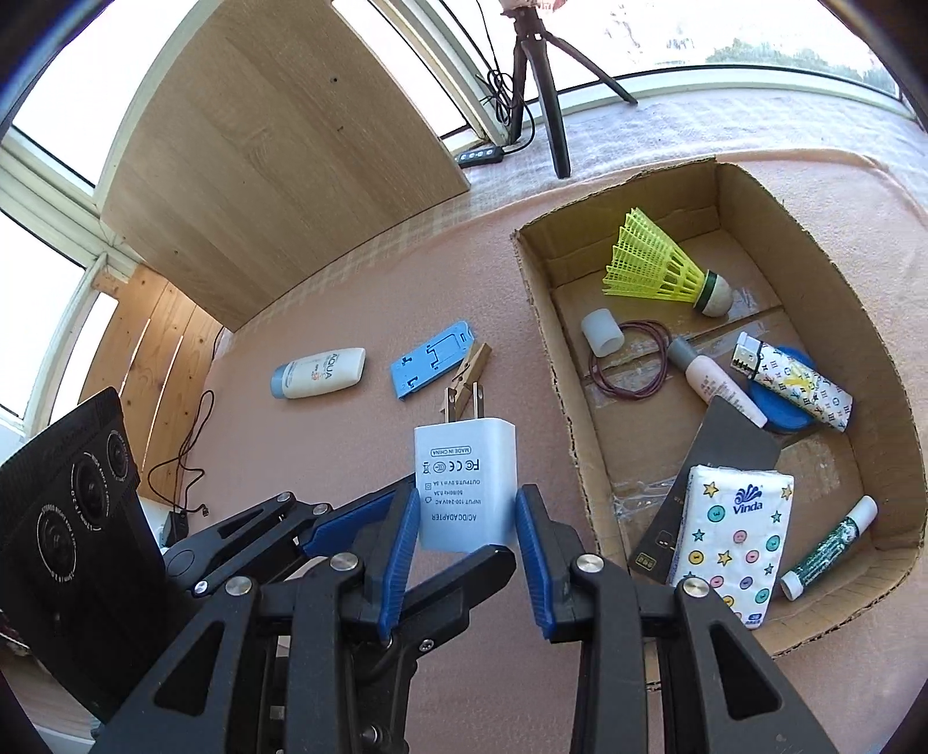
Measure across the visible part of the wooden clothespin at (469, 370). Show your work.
Real span ≈ 5.1 cm
Endpoints: (454, 404), (482, 342)
Apparent span = √((482 - 454)² + (404 - 342)²) = 68 px
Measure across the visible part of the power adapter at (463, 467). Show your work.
Real span ≈ 3.5 cm
Endpoints: (416, 469), (516, 465)
Apparent span = √((516 - 416)² + (469 - 465)²) = 100 px
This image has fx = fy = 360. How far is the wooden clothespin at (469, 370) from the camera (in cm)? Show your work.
Distance = focal length × real span / apparent span = 360 × 5.1 / 68 = 27.0 cm
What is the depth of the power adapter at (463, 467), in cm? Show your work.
Distance = focal length × real span / apparent span = 360 × 3.5 / 100 = 12.6 cm
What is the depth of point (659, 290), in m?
0.180
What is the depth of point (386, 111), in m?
0.281
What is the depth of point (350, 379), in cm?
31.7
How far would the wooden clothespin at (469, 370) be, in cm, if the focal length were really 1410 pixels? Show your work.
Distance = focal length × real span / apparent span = 1410 × 5.1 / 68 = 105.7 cm
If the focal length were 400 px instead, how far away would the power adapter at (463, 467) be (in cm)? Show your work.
Distance = focal length × real span / apparent span = 400 × 3.5 / 100 = 14.0 cm
